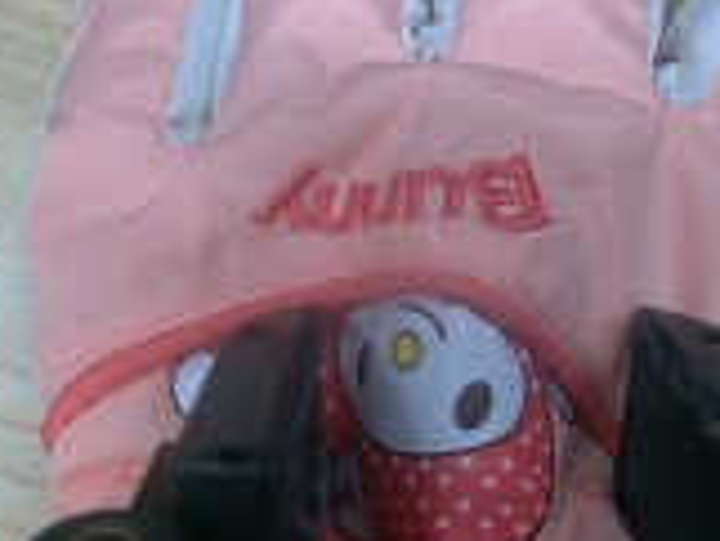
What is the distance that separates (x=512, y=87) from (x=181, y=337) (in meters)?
0.044

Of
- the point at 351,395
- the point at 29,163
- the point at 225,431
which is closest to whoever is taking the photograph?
the point at 225,431

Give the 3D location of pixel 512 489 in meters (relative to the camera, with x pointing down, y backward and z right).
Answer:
(0.021, -0.092, 0.015)

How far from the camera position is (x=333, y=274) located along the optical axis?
0.099m

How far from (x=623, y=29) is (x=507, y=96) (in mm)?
18

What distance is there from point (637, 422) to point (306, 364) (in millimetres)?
32

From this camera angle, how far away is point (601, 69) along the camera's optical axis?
109mm

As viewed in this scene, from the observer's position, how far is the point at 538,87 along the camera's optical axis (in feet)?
0.347

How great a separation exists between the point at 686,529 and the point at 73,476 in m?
0.059

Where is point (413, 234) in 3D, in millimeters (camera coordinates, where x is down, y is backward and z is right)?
(-3, -100, 6)

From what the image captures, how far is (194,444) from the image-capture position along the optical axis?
2.91 inches

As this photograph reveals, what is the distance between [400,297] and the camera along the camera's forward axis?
97 mm

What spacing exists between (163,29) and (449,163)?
0.041m

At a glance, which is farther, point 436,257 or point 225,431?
point 436,257

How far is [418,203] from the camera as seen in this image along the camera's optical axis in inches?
3.97

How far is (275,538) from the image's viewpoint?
7.2 cm

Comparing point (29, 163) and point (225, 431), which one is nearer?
point (225, 431)

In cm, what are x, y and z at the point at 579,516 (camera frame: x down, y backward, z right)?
(2.4, -9.3, 2.1)

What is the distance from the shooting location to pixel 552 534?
0.299 ft

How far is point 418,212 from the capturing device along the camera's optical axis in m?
0.100

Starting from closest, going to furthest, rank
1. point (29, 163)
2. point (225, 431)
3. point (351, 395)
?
point (225, 431)
point (351, 395)
point (29, 163)

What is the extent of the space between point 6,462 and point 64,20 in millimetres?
72
